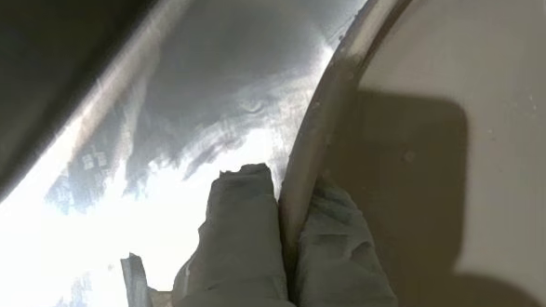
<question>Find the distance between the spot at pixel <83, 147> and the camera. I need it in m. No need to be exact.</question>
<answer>About 0.42 m.</answer>
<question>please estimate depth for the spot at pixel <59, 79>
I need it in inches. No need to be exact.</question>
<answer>The camera is 15 in from the spot at pixel <59, 79>.</answer>
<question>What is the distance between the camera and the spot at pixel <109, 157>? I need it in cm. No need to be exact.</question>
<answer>The camera is 42 cm from the spot at pixel <109, 157>.</answer>
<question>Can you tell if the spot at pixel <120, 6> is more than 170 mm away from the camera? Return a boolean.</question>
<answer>true</answer>
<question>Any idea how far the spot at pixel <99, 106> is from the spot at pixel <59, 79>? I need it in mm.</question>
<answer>My estimate is 41 mm.</answer>
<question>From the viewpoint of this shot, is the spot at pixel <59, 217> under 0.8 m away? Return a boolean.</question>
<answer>true</answer>
